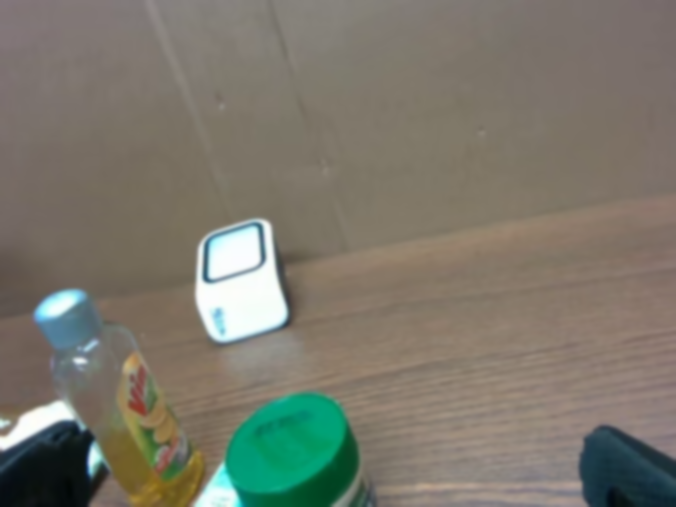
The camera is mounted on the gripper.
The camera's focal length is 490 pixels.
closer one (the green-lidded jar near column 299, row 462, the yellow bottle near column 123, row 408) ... the green-lidded jar
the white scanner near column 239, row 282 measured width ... 9.4 cm
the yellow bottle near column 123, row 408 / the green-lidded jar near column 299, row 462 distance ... 13.8 cm
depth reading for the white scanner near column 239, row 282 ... 51.0 cm
